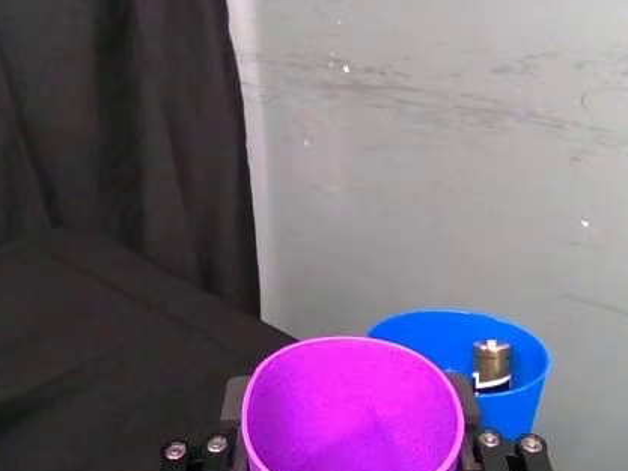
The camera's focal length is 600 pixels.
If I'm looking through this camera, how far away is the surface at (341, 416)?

about 16.0 centimetres

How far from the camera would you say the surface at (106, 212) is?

about 86.7 centimetres

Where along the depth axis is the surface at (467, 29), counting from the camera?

about 63.5 centimetres

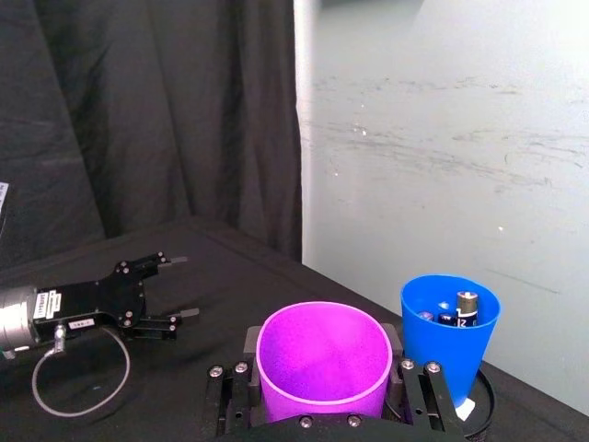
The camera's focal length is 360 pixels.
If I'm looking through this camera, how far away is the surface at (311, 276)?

about 61.9 centimetres

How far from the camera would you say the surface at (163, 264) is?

about 42.5 centimetres

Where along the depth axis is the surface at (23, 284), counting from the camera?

about 63.5 centimetres

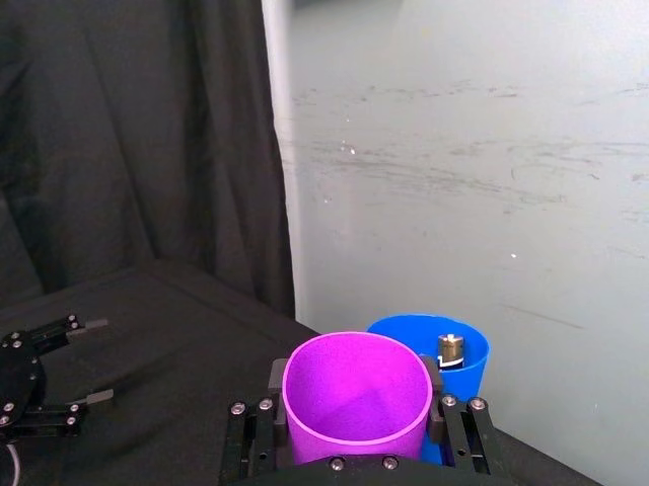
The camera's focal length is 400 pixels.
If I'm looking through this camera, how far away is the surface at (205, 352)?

about 51.7 centimetres

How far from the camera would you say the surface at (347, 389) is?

about 16.5 centimetres

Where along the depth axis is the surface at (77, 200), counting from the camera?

about 71.2 centimetres

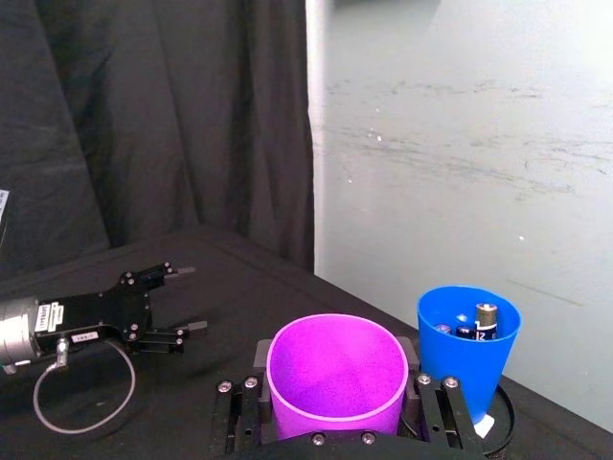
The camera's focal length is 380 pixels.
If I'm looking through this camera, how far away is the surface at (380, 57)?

about 76.9 centimetres

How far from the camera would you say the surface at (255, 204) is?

about 96.4 centimetres

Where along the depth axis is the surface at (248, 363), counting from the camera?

about 46.4 centimetres

